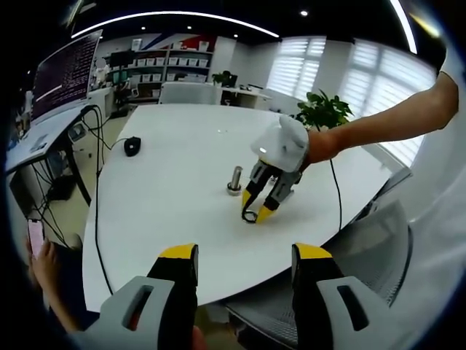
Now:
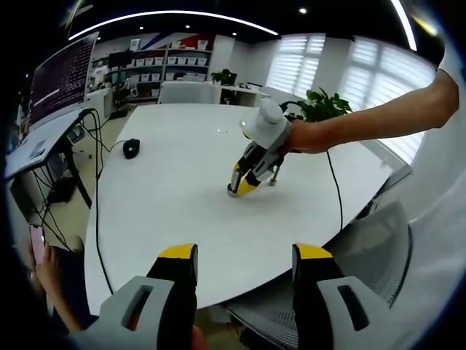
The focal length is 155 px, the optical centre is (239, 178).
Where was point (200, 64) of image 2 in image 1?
[201, 65]
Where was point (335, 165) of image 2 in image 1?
[336, 167]
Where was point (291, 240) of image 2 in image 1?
[291, 241]
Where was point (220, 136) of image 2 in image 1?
[220, 137]
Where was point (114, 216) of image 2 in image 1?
[114, 213]
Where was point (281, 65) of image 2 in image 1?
[282, 67]
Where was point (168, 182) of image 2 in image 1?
[169, 181]
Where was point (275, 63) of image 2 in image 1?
[276, 66]
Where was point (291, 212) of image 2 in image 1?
[291, 212]
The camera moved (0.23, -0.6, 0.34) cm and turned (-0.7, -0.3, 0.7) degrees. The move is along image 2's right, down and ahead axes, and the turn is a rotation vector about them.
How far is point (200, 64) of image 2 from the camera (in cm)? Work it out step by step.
Match in image 1: (201, 65)
Lens distortion: too large to triangulate
Depth by eye ≈ 339.2 cm
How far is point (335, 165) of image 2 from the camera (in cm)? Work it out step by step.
Match in image 1: (336, 167)
Lens distortion: too large to triangulate
Depth by eye ≈ 68.0 cm
